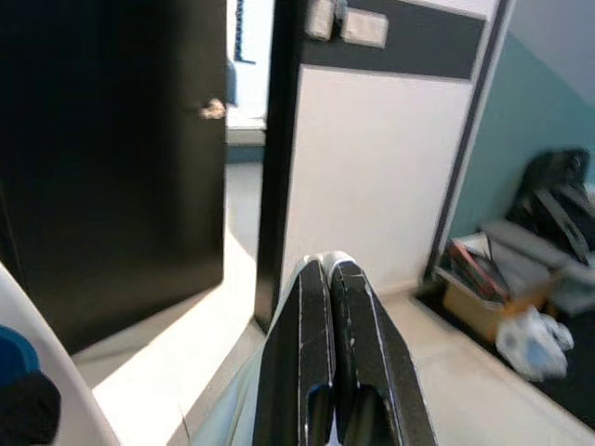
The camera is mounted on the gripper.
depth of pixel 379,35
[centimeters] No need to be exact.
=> Depth: 107 cm.
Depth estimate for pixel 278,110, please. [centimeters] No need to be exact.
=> It's 111 cm away.
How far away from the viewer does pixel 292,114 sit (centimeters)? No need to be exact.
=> 106 cm, roughly.
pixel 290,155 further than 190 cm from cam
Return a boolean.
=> false
